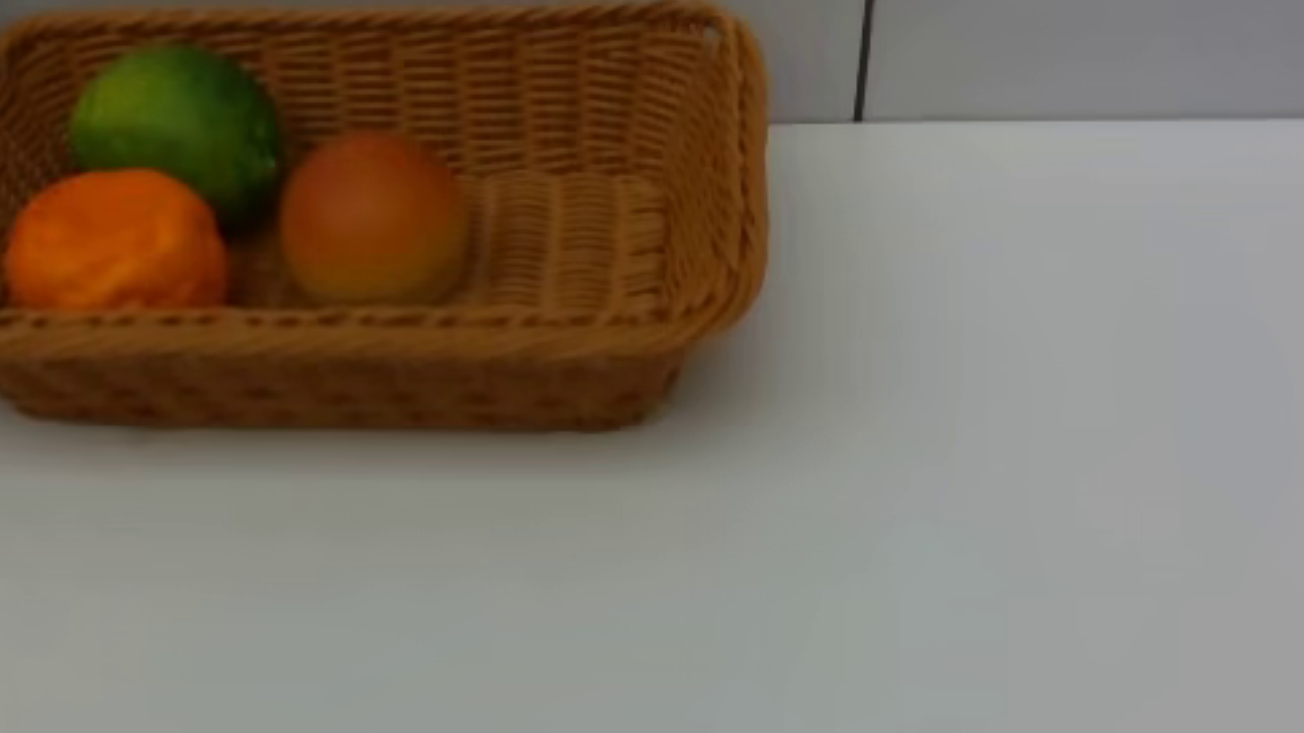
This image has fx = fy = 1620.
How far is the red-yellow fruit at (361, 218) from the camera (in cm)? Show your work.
True size ≈ 6.5 cm
Endpoints: (281, 218), (467, 218)
Apparent size = 467 - 281 = 186 px
Distance from the camera = focal length · true size / apparent size = 1620 · 6.5 / 186 = 56.6 cm
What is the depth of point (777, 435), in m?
0.544
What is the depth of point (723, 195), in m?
0.545
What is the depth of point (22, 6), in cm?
65.0
